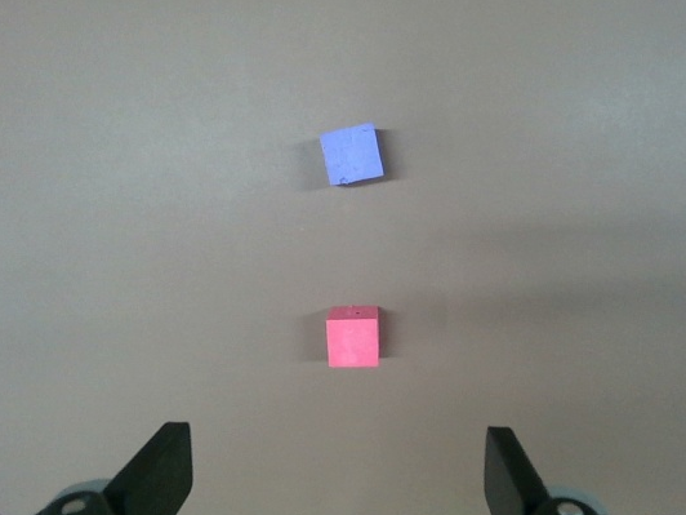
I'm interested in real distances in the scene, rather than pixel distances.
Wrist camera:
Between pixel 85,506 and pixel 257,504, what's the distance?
0.664 m.
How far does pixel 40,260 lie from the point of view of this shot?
0.668 m.
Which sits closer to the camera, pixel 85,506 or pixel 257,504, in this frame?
Pixel 85,506.
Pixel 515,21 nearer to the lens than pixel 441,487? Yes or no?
Yes.
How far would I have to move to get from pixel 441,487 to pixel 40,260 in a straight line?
0.614 m.
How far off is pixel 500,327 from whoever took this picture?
0.632 m.
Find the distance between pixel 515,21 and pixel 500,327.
0.371 m.
